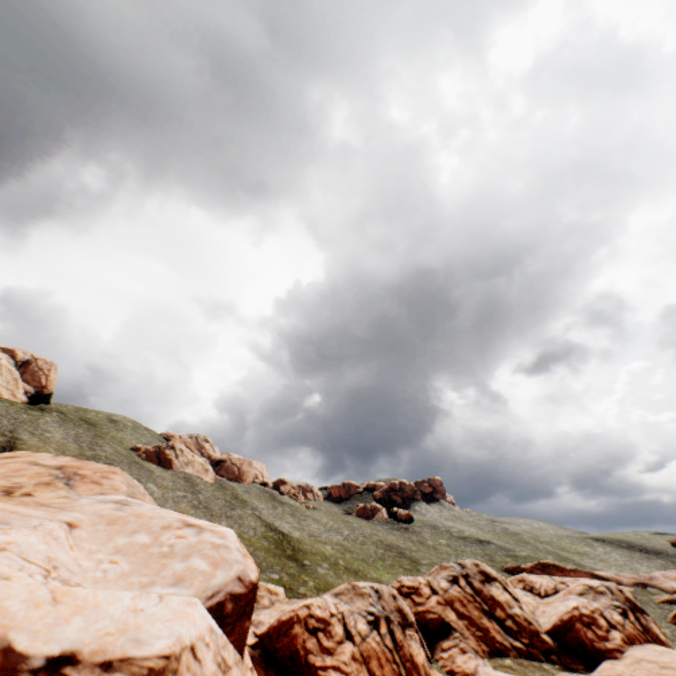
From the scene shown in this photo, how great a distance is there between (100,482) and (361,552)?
55770 mm

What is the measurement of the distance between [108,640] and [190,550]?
766cm

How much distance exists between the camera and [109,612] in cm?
854

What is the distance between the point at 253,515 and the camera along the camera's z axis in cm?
7088

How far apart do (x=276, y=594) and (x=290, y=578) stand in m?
7.27

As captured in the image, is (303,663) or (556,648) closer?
(303,663)

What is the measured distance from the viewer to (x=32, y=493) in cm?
1772

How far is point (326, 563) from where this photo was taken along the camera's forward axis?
187ft

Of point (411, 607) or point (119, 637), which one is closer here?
point (119, 637)

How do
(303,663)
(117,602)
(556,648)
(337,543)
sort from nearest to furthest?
(117,602)
(303,663)
(556,648)
(337,543)

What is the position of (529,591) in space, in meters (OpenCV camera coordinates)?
(25.48, 34.10, 53.92)

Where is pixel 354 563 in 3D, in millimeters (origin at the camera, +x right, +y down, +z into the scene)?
(2474, 33164, 59521)

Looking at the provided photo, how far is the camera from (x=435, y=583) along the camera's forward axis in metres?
44.4

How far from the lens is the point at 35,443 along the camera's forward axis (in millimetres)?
68448

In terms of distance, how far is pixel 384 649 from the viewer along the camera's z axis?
3130 cm

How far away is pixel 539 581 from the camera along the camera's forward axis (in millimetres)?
55671

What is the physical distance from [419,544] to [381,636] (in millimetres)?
46277

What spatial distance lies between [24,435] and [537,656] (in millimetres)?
79646

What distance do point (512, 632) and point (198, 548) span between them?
131 ft

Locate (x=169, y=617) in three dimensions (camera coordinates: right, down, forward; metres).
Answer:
(-3.79, 6.35, 9.16)

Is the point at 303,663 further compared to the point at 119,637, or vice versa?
the point at 303,663

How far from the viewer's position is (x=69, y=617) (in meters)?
7.98

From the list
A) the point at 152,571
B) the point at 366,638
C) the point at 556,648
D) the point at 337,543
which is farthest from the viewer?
the point at 337,543
